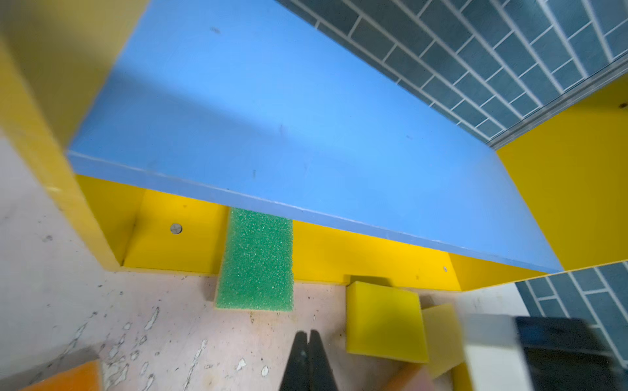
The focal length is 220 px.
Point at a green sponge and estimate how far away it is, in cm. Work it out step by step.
Location: (254, 261)
Endpoints: (223, 257), (292, 261)
Apparent span = √((292 - 223)² + (261 - 257)²) = 69 px
Actual span ≈ 6.7 cm
Distance = focal length · actual span / apparent span = 220 · 6.7 / 69 = 21.4 cm
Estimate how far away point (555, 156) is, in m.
0.33
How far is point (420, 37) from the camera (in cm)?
42.4
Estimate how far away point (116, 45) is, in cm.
9.6
